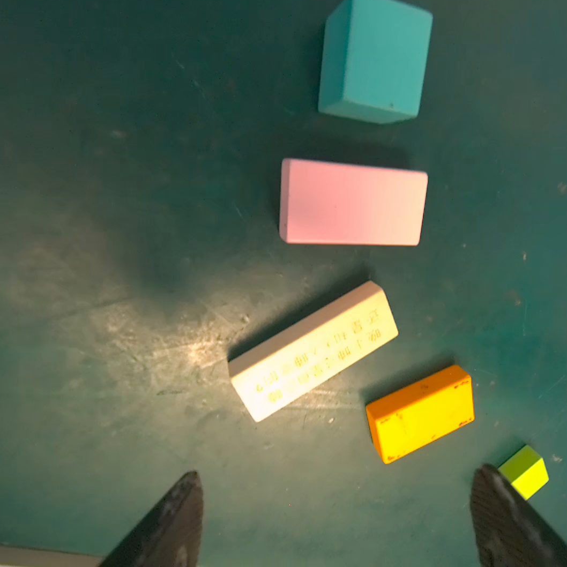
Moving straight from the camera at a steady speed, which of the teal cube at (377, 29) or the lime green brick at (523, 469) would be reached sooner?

the teal cube

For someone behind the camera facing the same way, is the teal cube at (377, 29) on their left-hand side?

no

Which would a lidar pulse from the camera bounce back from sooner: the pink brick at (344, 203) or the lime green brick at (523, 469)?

the pink brick

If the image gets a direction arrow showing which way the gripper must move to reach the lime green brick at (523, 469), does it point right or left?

right

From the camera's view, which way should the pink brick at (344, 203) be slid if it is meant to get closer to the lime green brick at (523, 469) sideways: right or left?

right

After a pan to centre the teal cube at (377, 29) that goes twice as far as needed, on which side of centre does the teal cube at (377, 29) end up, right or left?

left

